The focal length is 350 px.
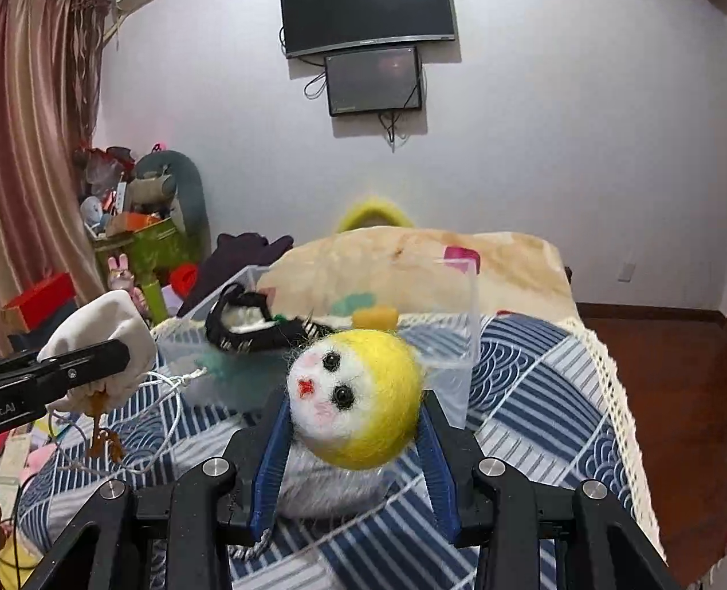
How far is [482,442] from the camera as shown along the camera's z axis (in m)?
0.22

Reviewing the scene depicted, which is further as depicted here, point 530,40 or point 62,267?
point 62,267

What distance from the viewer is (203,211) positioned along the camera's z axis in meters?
1.67

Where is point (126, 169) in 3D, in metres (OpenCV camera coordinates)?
(-1.322, -0.732, 1.583)

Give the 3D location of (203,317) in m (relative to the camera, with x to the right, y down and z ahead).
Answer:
(-0.153, 0.021, 0.314)

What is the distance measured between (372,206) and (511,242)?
2.828 feet

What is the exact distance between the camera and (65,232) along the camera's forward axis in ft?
4.28

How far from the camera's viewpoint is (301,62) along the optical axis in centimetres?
134.1

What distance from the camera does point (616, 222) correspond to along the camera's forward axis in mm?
1345

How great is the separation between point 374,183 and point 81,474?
4.969ft

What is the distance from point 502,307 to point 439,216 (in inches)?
39.51

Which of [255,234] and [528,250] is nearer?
[528,250]

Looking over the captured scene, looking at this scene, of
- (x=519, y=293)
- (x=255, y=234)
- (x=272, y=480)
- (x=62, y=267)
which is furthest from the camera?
(x=62, y=267)

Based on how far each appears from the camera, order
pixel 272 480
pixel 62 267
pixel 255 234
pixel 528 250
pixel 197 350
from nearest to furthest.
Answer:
pixel 272 480 < pixel 197 350 < pixel 528 250 < pixel 255 234 < pixel 62 267

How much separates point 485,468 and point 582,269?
176.8cm

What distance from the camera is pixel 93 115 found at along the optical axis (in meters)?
1.50

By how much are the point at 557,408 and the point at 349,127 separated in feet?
4.91

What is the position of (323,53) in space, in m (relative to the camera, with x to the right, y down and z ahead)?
(-0.160, -1.063, 1.285)

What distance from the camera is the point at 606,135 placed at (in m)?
1.19

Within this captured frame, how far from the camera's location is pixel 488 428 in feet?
0.73

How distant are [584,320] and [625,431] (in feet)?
5.45

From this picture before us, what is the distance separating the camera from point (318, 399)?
103 mm
